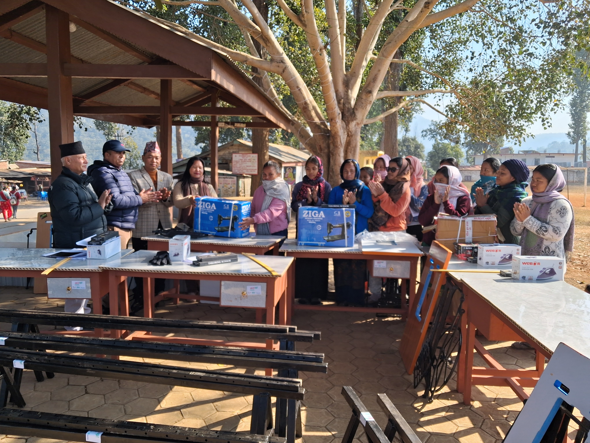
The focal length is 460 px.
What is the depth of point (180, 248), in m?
3.341
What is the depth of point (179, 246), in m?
3.341
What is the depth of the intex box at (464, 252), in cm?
373.2
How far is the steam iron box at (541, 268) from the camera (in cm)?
296.0
